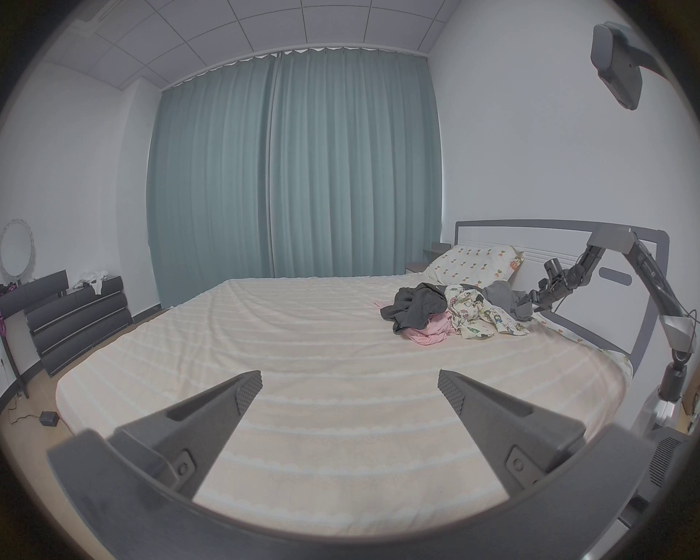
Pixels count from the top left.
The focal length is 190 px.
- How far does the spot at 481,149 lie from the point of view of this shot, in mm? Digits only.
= 1019
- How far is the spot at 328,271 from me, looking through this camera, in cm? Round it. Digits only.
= 179
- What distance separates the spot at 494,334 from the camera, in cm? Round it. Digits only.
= 58
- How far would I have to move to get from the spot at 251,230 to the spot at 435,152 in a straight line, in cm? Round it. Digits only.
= 196
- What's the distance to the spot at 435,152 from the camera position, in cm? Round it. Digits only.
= 156
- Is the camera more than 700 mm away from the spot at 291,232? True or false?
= True.
